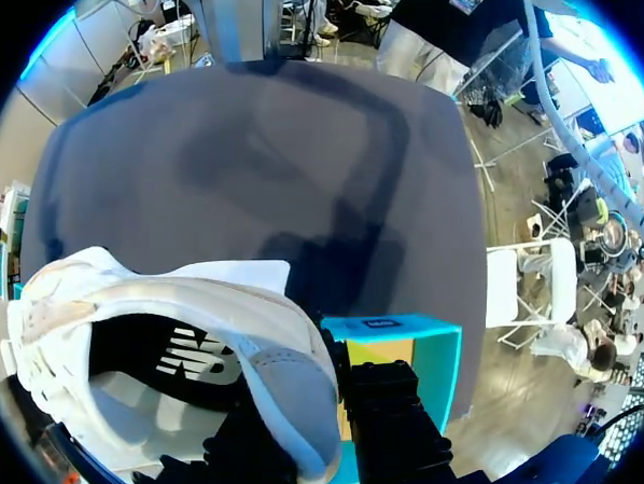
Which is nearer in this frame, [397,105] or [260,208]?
[260,208]

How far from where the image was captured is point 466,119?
1600 millimetres

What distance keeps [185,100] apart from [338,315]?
2.040ft

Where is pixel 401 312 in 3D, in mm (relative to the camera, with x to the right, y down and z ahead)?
(157, 138, 417)

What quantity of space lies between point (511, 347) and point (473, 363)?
1.730m

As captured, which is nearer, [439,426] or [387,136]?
[439,426]

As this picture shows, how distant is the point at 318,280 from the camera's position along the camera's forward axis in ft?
1.324

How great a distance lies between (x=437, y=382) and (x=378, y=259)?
0.260 meters

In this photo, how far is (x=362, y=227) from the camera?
0.431 meters

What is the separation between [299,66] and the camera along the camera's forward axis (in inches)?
18.77

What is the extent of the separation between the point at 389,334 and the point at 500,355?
1968 millimetres

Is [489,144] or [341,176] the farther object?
[489,144]

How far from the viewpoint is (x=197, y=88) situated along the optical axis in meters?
0.427

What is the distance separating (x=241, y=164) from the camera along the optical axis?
41.5 centimetres

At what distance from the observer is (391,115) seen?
0.488 meters

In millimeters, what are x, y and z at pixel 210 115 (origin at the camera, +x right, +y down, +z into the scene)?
(-257, -293, 421)

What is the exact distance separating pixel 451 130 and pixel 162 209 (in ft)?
2.454

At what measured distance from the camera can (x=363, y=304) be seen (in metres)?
0.408

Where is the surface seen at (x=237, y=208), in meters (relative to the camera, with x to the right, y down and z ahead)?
(-0.157, -0.063, 0.401)

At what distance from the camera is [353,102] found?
1.564 feet

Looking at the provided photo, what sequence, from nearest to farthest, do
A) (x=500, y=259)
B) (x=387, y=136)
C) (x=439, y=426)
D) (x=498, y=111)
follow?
(x=439, y=426)
(x=387, y=136)
(x=500, y=259)
(x=498, y=111)

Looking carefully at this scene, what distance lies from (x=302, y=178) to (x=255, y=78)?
32.5 centimetres

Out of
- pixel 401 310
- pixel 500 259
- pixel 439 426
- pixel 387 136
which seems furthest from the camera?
pixel 500 259
